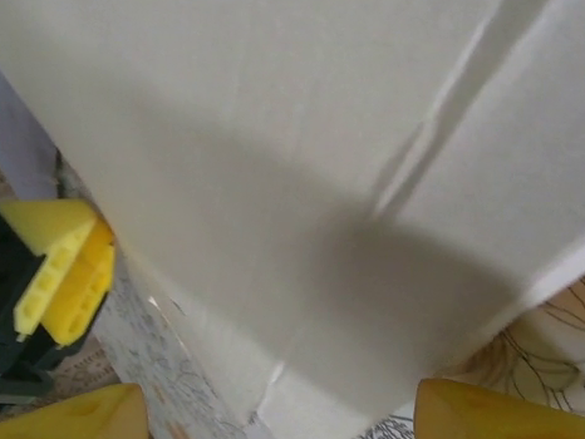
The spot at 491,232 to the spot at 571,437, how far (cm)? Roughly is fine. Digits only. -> 3
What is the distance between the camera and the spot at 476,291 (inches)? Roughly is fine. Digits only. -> 3
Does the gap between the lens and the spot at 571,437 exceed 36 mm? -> yes
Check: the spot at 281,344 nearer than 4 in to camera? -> no
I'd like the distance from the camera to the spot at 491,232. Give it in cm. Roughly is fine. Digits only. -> 8
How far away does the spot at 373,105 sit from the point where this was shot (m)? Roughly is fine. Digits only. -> 0.08
